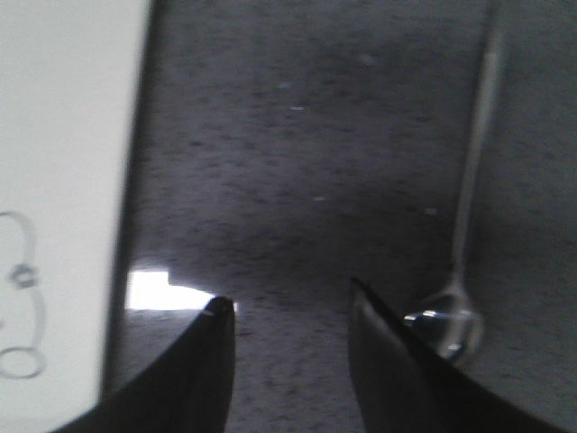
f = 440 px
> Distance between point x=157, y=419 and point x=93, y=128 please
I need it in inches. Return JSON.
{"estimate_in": 6.4}
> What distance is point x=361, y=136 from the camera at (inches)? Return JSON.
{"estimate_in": 8.1}
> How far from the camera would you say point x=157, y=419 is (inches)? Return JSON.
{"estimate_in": 2.5}
